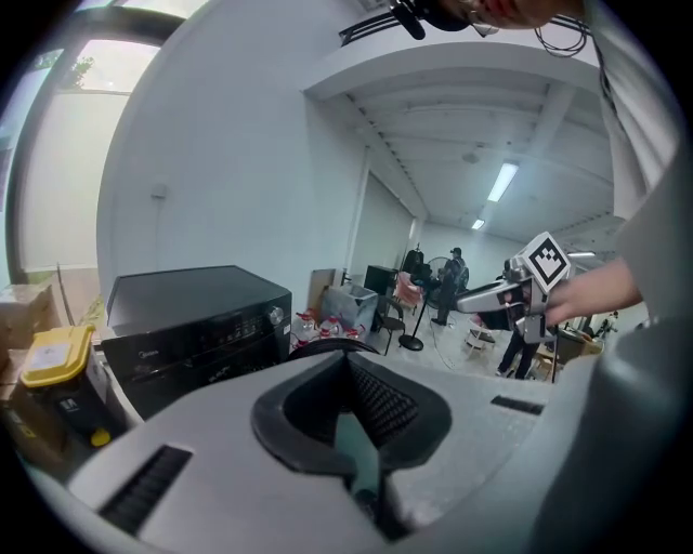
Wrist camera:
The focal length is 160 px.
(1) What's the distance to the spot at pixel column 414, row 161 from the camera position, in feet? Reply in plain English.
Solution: The camera is separated from the spot at pixel column 414, row 161 by 7.9 ft.
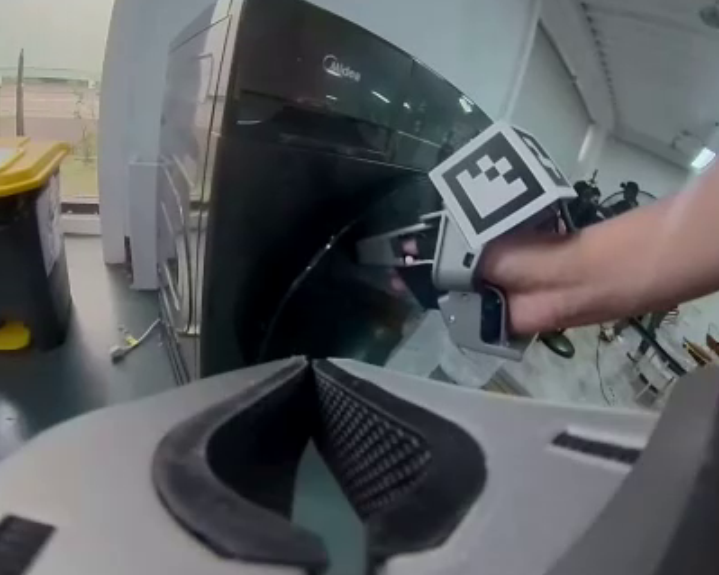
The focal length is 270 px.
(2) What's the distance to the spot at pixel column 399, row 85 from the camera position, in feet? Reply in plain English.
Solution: The camera is separated from the spot at pixel column 399, row 85 by 0.8 ft.
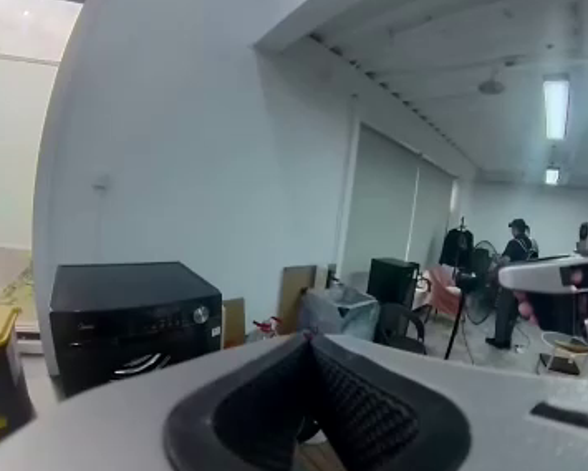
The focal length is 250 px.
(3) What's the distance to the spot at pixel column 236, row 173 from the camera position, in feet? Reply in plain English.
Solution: The camera is separated from the spot at pixel column 236, row 173 by 5.7 ft.
